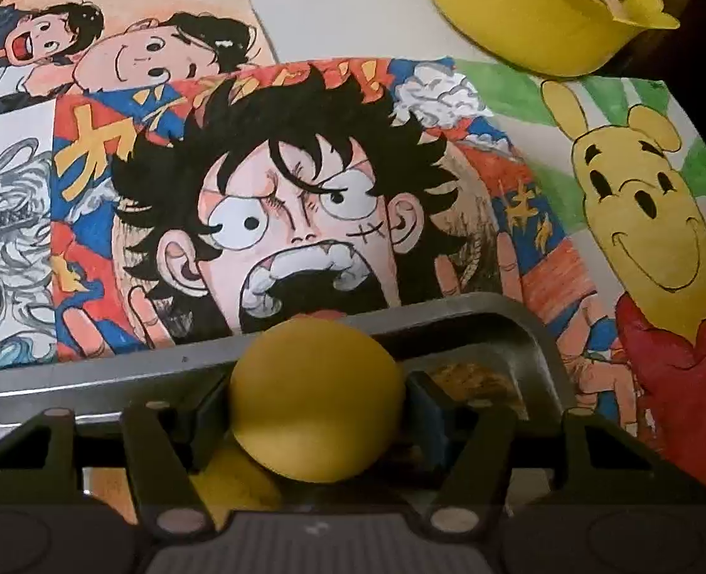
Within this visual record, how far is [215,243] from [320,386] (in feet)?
0.358

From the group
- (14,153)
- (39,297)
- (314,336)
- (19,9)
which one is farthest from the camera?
(19,9)

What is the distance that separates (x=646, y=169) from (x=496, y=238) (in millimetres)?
179

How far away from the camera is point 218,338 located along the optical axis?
0.179 meters

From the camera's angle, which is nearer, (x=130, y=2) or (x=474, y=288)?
(x=474, y=288)

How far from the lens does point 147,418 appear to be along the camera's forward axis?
9.3 cm

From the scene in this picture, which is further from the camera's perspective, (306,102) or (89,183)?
(306,102)

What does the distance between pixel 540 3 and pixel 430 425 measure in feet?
0.851

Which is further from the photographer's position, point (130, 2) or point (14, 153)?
point (130, 2)

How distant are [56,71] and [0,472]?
270 mm

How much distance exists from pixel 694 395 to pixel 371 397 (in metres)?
0.242

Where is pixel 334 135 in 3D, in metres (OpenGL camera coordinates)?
(-0.009, 0.082, -0.244)

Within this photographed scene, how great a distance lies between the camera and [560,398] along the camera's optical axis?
195mm

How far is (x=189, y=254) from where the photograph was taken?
203mm

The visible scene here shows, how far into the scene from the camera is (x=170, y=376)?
16.7 cm

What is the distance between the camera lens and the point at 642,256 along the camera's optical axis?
0.871 ft

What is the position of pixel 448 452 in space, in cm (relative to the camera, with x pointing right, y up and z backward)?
(2.3, -3.9, -10.4)

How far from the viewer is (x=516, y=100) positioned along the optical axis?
0.973 feet

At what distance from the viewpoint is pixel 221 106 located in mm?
238

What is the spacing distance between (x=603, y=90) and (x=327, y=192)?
277 millimetres

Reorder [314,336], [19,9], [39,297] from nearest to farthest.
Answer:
1. [314,336]
2. [39,297]
3. [19,9]

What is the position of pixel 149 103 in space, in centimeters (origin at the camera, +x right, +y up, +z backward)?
(-11.4, 10.4, -23.0)

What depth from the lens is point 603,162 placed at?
29.3 centimetres
